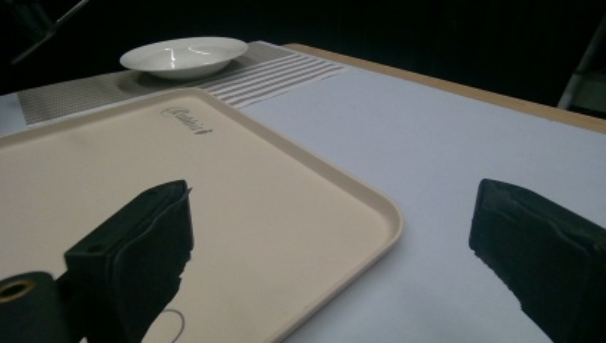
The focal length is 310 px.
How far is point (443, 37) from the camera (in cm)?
132.1
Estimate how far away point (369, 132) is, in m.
0.360
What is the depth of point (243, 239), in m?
0.227
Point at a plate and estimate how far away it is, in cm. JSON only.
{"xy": [186, 59], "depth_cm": 58.1}
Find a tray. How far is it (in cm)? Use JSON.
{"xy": [295, 226], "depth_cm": 23.7}
